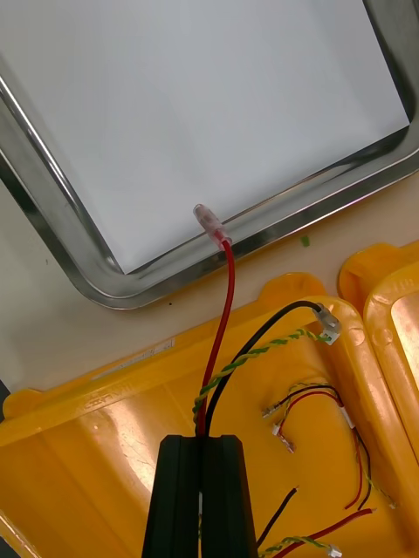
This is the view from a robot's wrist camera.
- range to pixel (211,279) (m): 0.262
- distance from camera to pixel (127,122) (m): 0.223
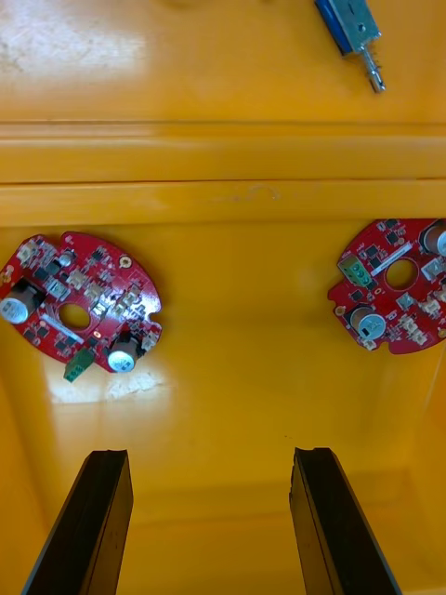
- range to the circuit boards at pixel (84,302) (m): 0.208
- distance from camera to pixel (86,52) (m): 0.168
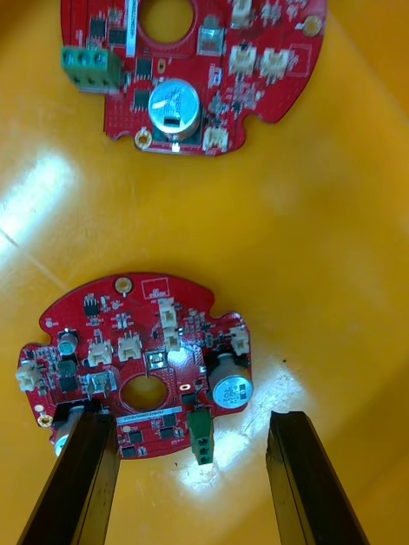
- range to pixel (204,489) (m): 0.168
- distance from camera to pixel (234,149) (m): 0.121
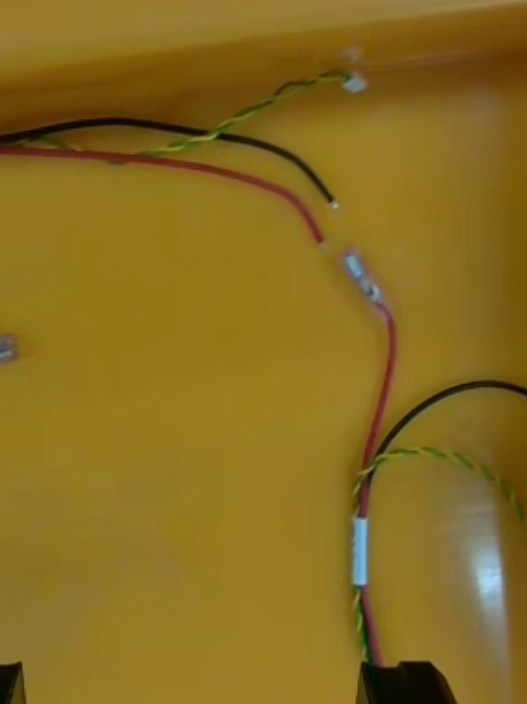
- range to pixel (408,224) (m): 0.212
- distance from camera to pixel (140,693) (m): 0.245
